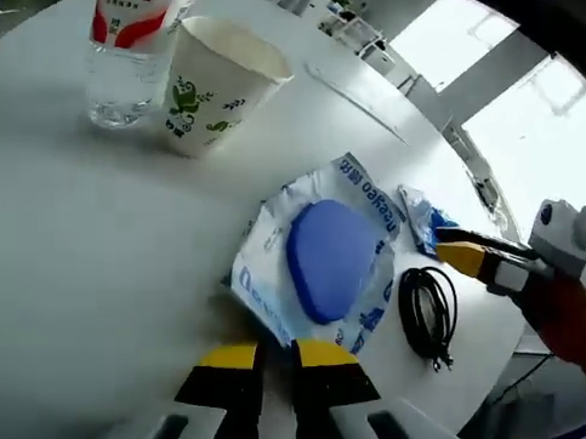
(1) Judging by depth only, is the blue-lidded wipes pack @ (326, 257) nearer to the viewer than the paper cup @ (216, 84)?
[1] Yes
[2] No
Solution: 2
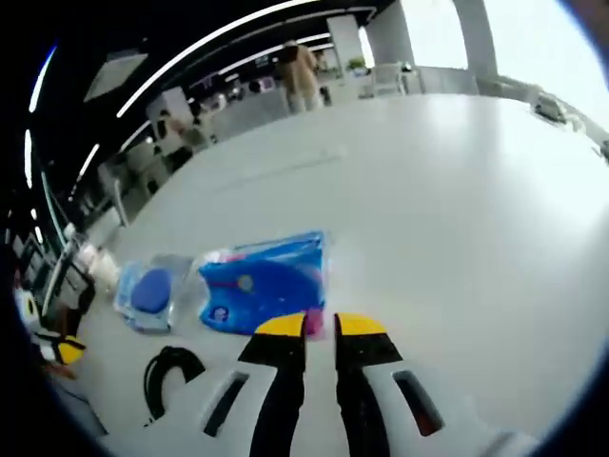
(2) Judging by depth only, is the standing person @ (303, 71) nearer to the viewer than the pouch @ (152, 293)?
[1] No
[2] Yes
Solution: 1
